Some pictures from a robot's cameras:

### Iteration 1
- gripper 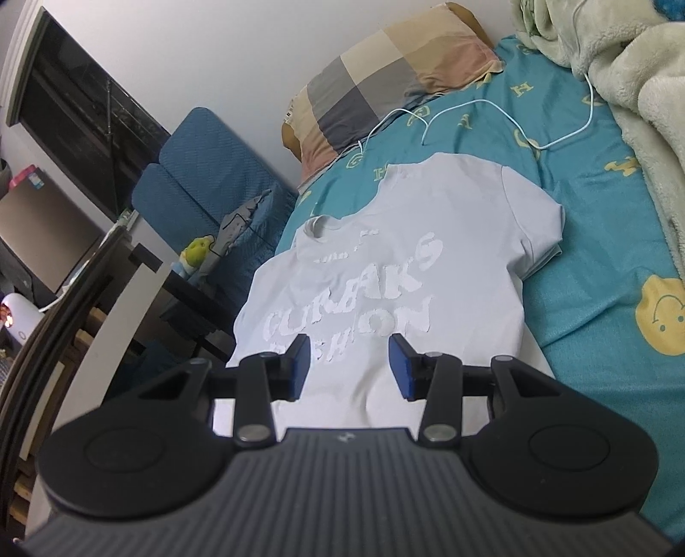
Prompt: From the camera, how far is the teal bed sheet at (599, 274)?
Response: 21.8 centimeters


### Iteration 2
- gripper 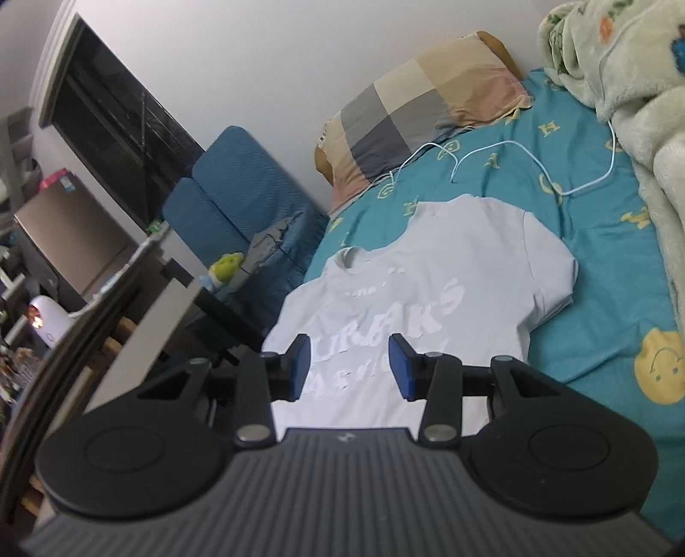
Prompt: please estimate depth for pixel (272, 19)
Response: 96.9 centimeters


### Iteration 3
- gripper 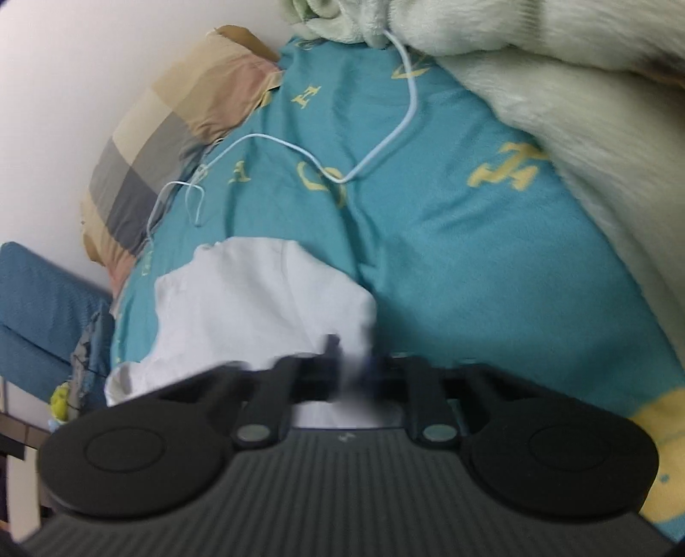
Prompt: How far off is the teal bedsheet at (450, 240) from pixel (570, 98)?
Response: 11.3 centimeters

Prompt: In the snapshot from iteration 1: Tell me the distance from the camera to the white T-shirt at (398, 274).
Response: 38.2 centimeters

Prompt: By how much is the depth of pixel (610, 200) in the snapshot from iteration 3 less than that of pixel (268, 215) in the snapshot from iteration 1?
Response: 99.7 centimeters


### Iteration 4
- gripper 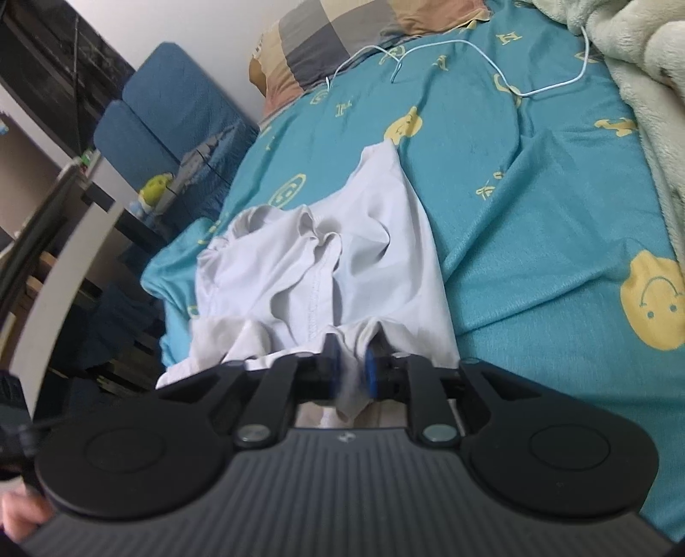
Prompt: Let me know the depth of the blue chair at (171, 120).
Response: 111.6 centimeters

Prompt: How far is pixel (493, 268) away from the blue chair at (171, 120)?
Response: 140.0 centimeters

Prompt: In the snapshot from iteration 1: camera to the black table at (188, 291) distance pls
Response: 87.0 centimeters

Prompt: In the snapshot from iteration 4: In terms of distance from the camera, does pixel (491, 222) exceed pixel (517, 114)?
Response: no

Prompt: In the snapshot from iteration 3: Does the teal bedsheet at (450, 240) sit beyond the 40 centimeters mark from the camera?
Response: no

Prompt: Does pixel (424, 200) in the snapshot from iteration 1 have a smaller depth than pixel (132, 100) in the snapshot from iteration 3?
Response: yes

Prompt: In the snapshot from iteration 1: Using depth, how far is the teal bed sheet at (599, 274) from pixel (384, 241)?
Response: 29.3 centimeters

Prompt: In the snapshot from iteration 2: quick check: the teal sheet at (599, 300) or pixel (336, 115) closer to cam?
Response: the teal sheet at (599, 300)

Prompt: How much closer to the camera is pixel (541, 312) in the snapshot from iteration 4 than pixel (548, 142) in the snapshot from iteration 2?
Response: 30.9 centimeters

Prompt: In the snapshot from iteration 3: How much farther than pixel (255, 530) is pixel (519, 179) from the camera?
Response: 12.4 centimeters

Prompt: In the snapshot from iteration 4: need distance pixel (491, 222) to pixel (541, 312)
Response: 8.9 centimeters

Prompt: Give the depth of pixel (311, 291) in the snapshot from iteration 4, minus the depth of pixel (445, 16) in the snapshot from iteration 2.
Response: -64.2 centimeters

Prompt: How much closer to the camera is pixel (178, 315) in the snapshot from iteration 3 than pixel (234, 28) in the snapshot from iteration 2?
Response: 69.2 centimeters

